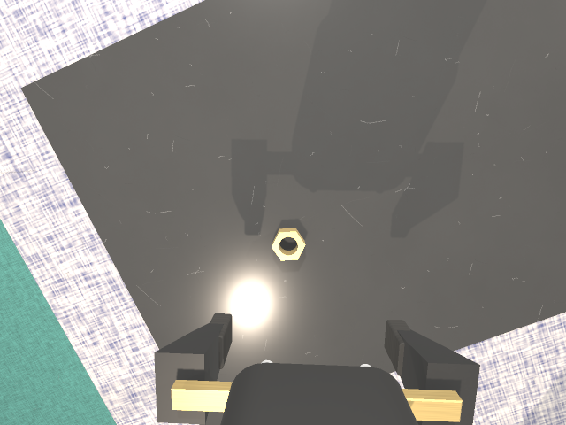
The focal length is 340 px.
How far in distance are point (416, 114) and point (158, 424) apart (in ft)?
0.962

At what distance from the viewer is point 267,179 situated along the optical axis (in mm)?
222

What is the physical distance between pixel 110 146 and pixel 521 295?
0.973 feet

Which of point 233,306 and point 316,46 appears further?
point 233,306

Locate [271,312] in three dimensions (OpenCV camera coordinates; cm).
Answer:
(-0.9, 7.2, 24.0)

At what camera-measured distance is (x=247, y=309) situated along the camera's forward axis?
240mm

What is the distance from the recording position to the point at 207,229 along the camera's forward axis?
23.0 centimetres

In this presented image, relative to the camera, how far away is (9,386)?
1.215 metres

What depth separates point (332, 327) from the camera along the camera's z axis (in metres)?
0.242

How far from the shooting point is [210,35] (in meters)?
0.206

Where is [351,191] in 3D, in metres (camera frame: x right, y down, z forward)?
(0.045, -0.014, 0.223)

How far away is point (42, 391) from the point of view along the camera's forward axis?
1217 mm

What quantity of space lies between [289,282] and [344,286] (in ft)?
0.126

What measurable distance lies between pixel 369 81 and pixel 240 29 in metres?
0.085

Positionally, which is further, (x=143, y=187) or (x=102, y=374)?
(x=102, y=374)

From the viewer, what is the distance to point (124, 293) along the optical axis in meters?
0.241
